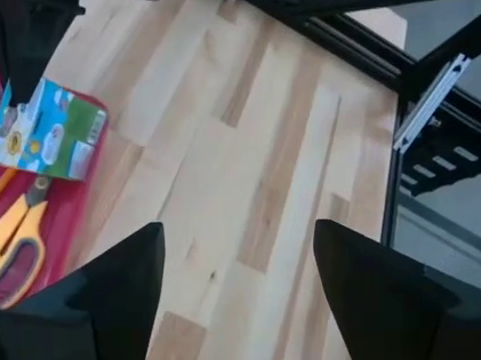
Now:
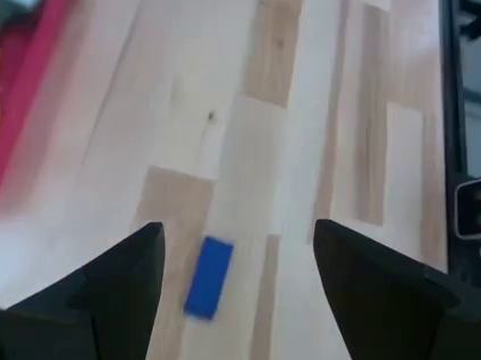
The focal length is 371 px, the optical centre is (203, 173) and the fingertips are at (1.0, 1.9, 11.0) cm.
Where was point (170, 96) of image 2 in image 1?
[187, 254]
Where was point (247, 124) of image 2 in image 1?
[237, 285]
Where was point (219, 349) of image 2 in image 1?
out of view
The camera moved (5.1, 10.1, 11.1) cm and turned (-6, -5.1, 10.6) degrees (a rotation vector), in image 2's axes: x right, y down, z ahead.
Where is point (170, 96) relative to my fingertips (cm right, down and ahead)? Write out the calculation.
Match in image 1: (187, 254)
Lens distortion: small
Without the rotation = (187, 254) rotated by (6, 5.1, -10.6) degrees = (231, 213)
Parallax in y = 213 − 96 = 117 px
Pixels from centre = 213 − 173 = 40 px
Depth = (focal length × move down − pixels from centre × move ahead) / parallax = (371 × 10.1 − 40 × 11.1) / 117 = (3747.1 − 444) / 117 = 3303.1 / 117 = 28.2 cm
Right of the camera = (x − centre x) × depth / focal length = (170 − 203) × 28.2 / 371 = -2.5 cm
Down from the camera = (y − centre y) × depth / focal length = (96 − 173) × 28.2 / 371 = -5.9 cm
Offset = (right, down, depth) − fingertips = (-2.5, -5.9, 28.2) − (1.0, 1.9, 11.0) = (-3.5, -7.8, 17.2) cm
Between the fingers? no
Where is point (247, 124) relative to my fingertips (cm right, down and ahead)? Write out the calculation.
Match in image 1: (237, 285)
Lens distortion: small
Without the rotation = (237, 285) rotated by (6, 5.1, -10.6) degrees = (286, 234)
Parallax in y = 234 − 124 = 110 px
Pixels from centre = 234 − 173 = 61 px
Depth = (focal length × move down − pixels from centre × move ahead) / parallax = (371 × 10.1 − 61 × 11.1) / 110 = (3747.1 − 677.1) / 110 = 3070 / 110 = 27.9 cm
Right of the camera = (x − centre x) × depth / focal length = (247 − 203) × 27.9 / 371 = 3.3 cm
Down from the camera = (y − centre y) × depth / focal length = (124 − 173) × 27.9 / 371 = -3.7 cm
Offset = (right, down, depth) − fingertips = (3.3, -3.7, 27.9) − (1.0, 1.9, 11.0) = (2.3, -5.6, 16.9) cm
Between the fingers? no
